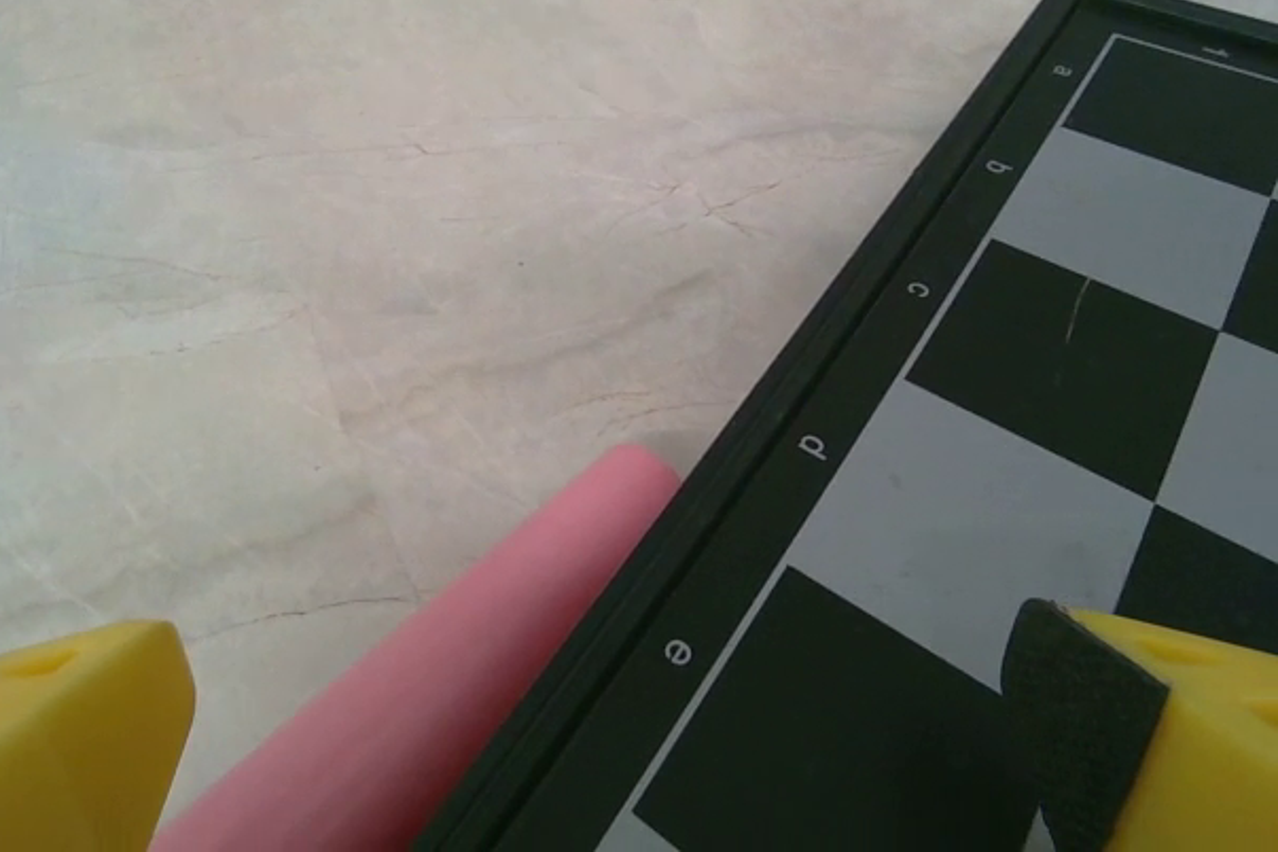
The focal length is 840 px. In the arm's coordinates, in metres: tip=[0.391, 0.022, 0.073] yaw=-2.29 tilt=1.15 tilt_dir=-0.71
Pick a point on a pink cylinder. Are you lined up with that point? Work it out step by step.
Pink cylinder: at (452, 683)
Where the gripper would land if lowered vertically: (610, 716)
Error right in the picture ~ -0.024 m
Error up in the picture ~ 0.009 m
Picture right, in the arm's axes = (cos(yaw), sin(yaw)) = (cos(-2.29), sin(-2.29)) = (-0.659, -0.752)
Picture up, in the arm's axes = (-sin(yaw), cos(yaw)) = (0.752, -0.659)
Move = error right * picture right + error up * picture up = -0.024 * (-0.659, -0.752) + 0.009 * (0.752, -0.659) = (0.023, 0.012) m
Target = tip + move = (0.391, 0.022) + (0.023, 0.012) = (0.414, 0.034) m
Length of the move = sqrt(0.023**2 + 0.012**2) = 0.026 m
Lined up (within 0.02 m)? 0.026 >= 0.02, so no
